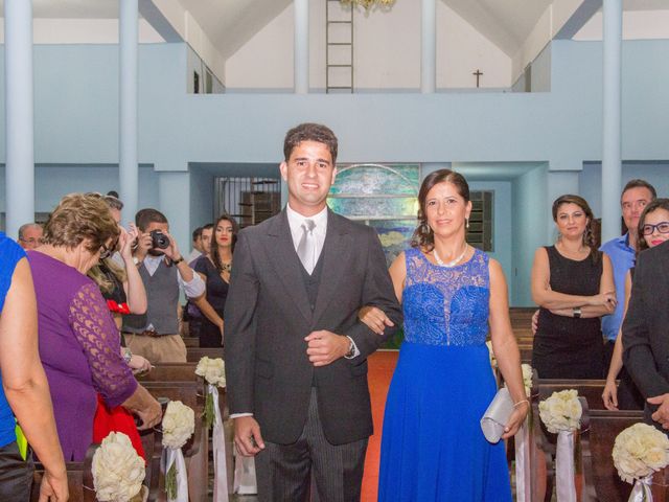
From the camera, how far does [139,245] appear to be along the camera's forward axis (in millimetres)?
5320

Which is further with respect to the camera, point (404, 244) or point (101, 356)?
point (404, 244)

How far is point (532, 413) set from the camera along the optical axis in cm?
454

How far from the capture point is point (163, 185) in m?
14.3

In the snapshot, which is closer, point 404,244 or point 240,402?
point 240,402

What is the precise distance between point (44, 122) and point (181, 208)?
269 cm

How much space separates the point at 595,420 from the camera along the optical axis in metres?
3.61

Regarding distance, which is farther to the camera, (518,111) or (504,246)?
(504,246)

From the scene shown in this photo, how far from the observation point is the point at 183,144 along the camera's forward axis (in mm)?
14008

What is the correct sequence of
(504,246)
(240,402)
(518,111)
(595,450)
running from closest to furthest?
(240,402) < (595,450) < (518,111) < (504,246)

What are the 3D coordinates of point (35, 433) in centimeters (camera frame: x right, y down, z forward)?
(-80, 49, 226)

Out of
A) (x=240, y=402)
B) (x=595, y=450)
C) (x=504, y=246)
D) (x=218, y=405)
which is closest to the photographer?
(x=240, y=402)

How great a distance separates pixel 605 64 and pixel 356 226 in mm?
9797

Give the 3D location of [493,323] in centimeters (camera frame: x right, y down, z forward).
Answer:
(59, 27, 311)

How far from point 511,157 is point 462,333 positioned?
11363 millimetres

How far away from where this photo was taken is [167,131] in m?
14.0

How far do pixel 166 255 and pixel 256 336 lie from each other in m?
2.68

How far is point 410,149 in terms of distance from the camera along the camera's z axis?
46.2 feet

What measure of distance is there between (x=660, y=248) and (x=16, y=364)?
6.91 ft

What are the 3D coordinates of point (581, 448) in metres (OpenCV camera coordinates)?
(1.02, 0.81, 3.47)

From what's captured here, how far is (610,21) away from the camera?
458 inches

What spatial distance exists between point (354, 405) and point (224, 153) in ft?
38.2

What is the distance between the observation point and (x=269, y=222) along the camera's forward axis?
2820 mm
